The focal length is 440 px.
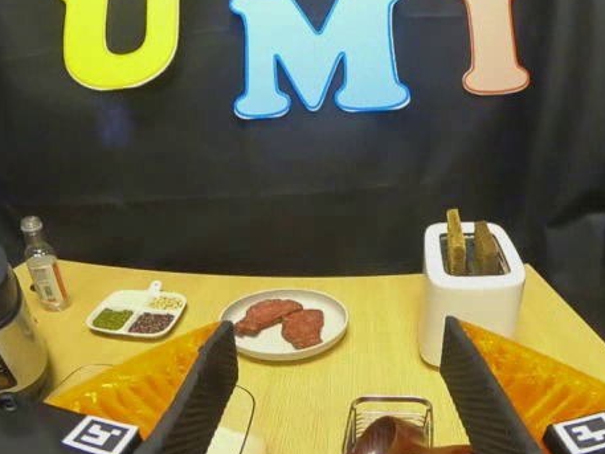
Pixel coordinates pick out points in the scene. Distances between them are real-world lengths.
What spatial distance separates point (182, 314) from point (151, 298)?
85mm

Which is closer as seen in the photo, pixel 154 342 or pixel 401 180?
pixel 154 342

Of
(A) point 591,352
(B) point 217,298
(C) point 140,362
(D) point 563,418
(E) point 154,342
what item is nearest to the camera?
(D) point 563,418

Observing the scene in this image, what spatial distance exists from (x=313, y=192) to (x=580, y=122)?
66.3 cm

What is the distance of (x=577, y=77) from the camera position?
31.22 inches

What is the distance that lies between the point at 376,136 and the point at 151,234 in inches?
22.54

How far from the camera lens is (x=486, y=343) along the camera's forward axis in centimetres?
12.6

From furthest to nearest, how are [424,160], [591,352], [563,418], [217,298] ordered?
1. [424,160]
2. [217,298]
3. [591,352]
4. [563,418]

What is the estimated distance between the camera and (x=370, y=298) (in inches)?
29.23

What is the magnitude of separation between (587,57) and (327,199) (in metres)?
0.73

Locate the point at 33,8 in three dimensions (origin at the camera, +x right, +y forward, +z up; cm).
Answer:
(-69.6, 76.9, 56.1)

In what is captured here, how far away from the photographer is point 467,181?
914mm

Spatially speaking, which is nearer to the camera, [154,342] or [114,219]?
[154,342]

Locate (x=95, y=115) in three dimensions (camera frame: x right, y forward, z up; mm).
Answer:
(-478, 861, 263)

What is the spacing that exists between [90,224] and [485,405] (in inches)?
39.98

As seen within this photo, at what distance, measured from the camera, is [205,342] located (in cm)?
13.6

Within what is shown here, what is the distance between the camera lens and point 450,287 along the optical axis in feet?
1.53

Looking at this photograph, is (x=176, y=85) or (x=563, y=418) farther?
(x=176, y=85)

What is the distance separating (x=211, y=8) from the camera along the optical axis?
79.3 centimetres

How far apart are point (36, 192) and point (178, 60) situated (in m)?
0.52

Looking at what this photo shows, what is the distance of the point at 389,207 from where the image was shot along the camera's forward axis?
934 millimetres

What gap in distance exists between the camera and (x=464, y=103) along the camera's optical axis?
0.85m

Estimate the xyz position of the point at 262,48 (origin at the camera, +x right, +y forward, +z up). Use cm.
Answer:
(-9.0, 82.0, 42.0)
